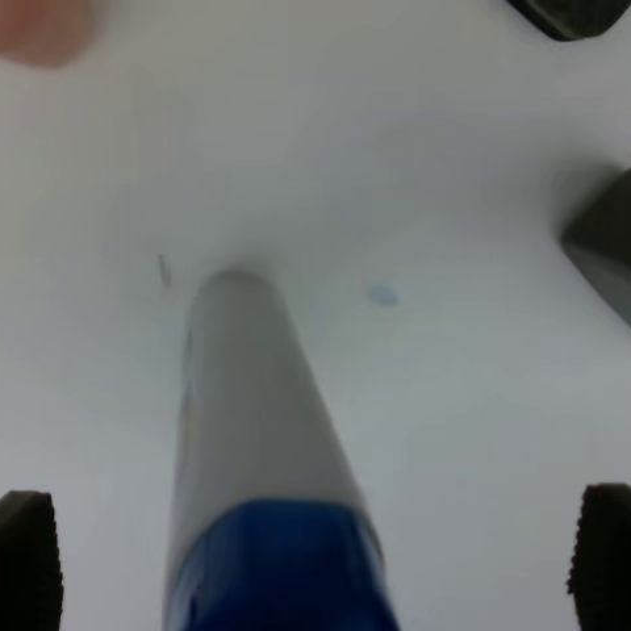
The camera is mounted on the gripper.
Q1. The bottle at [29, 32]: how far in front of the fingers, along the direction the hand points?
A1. 0.143m

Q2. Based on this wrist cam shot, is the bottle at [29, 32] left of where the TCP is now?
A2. yes

